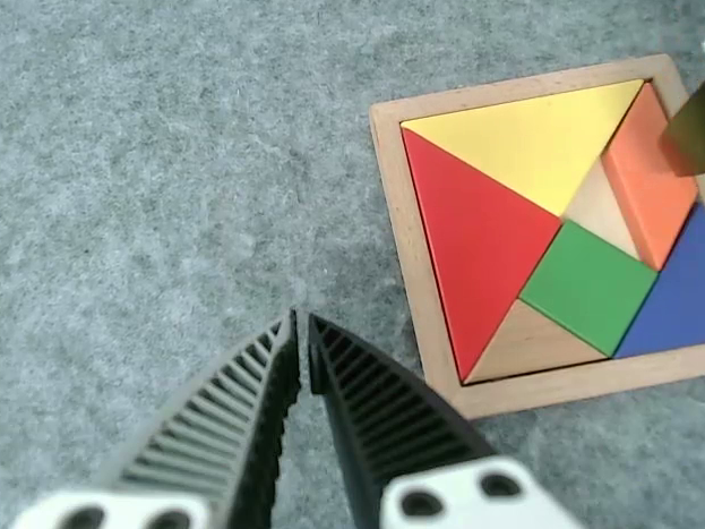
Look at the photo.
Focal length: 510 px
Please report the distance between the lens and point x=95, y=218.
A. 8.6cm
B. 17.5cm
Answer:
B.
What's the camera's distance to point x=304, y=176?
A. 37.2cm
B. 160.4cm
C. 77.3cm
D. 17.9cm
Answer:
D.
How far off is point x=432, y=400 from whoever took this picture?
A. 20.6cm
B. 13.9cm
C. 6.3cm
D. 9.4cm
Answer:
D.
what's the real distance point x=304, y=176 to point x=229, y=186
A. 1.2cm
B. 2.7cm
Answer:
B.
